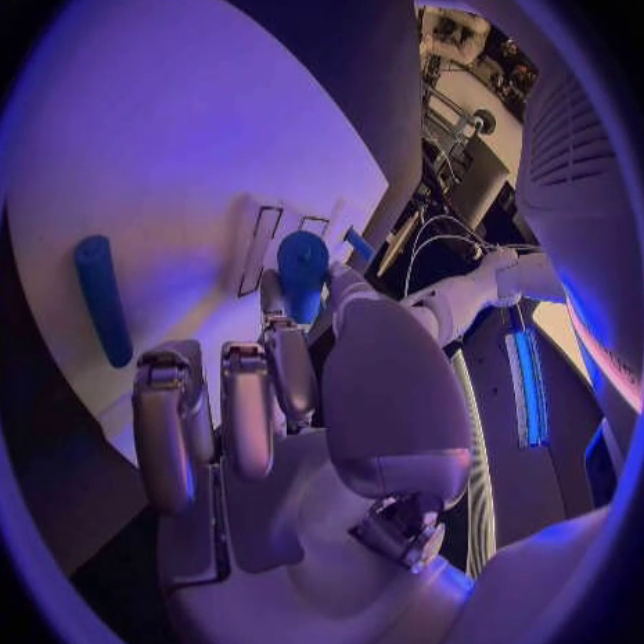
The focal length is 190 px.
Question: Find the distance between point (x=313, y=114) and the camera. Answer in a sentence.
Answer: I'd say 87 mm.

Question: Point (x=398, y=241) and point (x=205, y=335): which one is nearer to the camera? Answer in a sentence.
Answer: Point (x=205, y=335) is the nearer one.

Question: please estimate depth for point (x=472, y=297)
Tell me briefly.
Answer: Around 351 mm.

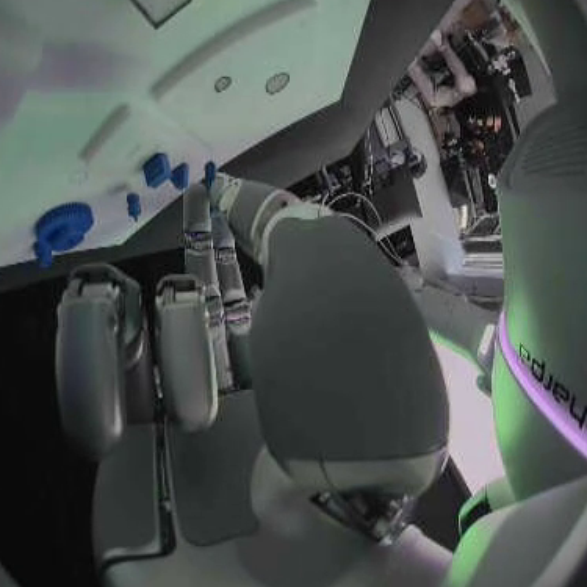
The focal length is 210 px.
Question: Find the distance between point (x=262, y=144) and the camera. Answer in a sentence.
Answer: I'd say 256 mm.

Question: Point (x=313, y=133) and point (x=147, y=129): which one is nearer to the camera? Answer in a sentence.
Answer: Point (x=147, y=129) is the nearer one.

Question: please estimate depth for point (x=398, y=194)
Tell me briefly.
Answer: Around 1349 mm.

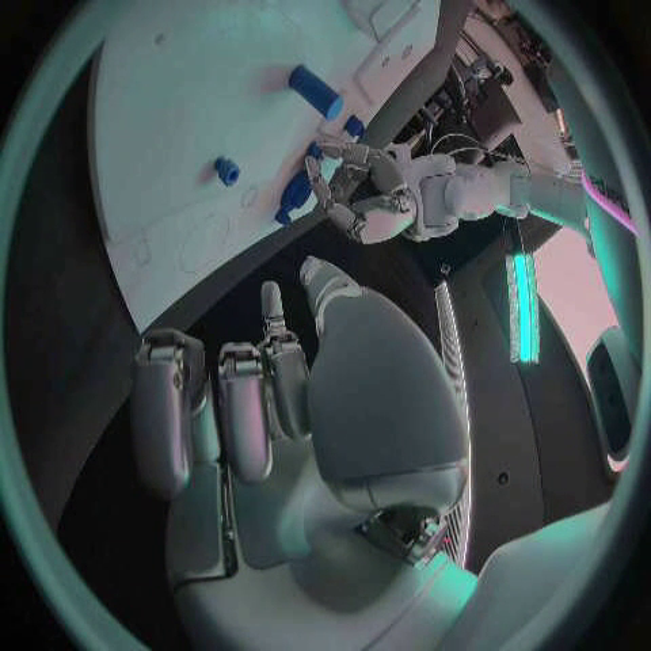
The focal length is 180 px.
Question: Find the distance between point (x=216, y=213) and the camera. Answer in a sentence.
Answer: I'd say 146 mm.

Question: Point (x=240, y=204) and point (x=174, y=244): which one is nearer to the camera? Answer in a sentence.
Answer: Point (x=174, y=244) is the nearer one.

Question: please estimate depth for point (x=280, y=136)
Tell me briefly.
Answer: Around 137 mm.

